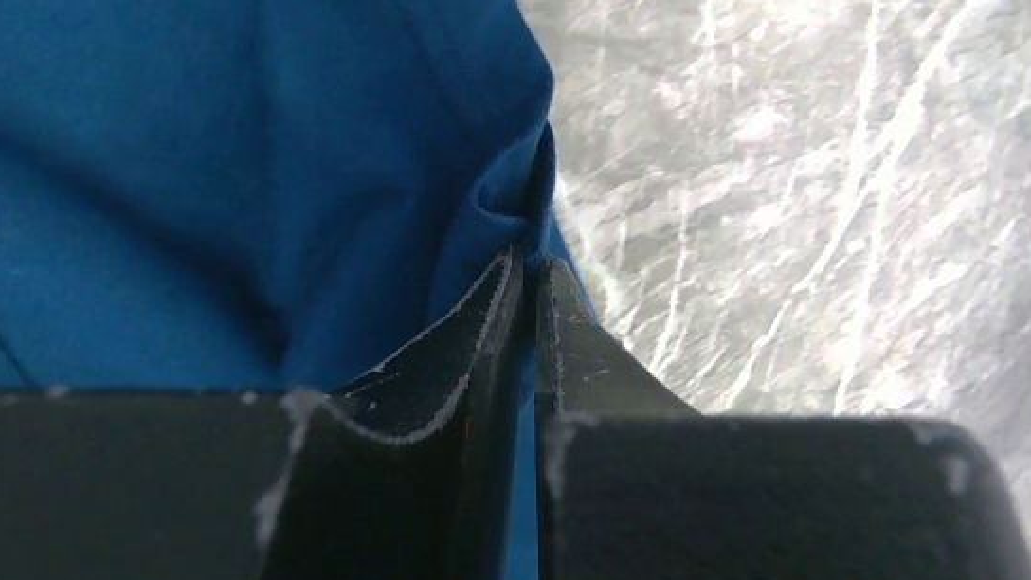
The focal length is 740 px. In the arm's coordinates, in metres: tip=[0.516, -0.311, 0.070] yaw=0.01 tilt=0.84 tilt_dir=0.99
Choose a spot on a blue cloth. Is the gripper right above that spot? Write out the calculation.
Blue cloth: at (254, 80)
Going straight down, the gripper lands at: (439, 219)
Error right in the picture ≈ -0.043 m
Error up in the picture ≈ 0.036 m
Picture right, in the arm's axes = (cos(yaw), sin(yaw)) = (cos(0.01), sin(0.01)) = (1.000, 0.010)
Picture up, in the arm's axes = (-sin(yaw), cos(yaw)) = (-0.010, 1.000)
Move = error right * picture right + error up * picture up = -0.043 * (1.000, 0.010) + 0.036 * (-0.010, 1.000) = (-0.043, 0.036) m
Goal = tip + move = (0.516, -0.311) + (-0.043, 0.036) = (0.473, -0.275) m
Distance to move = sqrt((-0.043)^2 + 0.036^2) = 0.056 m
Lined up (within 0.02 m)? 0.056 >= 0.02, so no
